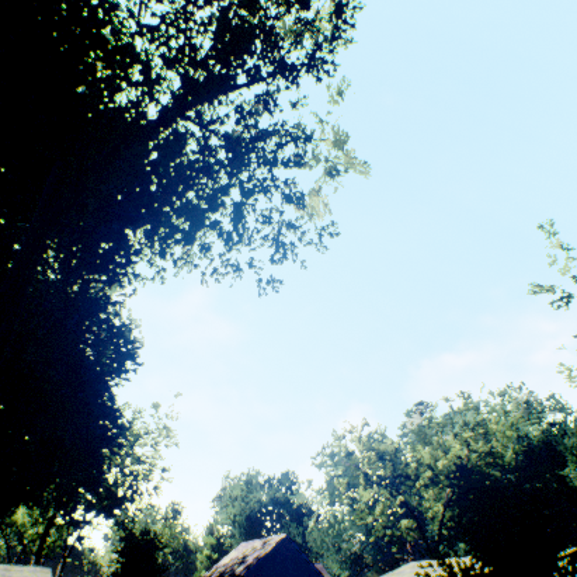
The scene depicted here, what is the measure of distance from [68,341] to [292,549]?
37.5m

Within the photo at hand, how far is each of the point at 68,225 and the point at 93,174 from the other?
8408 mm

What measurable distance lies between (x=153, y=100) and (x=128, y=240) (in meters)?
11.0

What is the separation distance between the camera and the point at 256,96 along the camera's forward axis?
1446 centimetres

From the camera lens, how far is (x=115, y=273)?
72.5 feet

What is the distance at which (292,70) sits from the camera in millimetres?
13057

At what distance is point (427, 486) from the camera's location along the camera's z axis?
41655 mm

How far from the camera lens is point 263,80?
14801mm

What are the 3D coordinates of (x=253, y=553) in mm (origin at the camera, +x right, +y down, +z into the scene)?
(-4019, 30062, 47095)

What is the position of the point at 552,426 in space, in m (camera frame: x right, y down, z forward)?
(40.36, 21.27, 67.80)

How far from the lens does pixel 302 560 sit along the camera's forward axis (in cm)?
4718

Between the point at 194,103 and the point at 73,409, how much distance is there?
20.2 meters

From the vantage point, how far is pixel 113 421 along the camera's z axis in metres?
35.2

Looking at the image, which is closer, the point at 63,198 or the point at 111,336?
the point at 63,198

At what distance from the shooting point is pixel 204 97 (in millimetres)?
11471

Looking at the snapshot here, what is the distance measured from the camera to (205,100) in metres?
11.4

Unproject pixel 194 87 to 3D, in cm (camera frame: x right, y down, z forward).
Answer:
(-244, -504, 1230)

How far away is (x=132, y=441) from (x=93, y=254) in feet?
111

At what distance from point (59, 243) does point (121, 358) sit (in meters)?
12.3
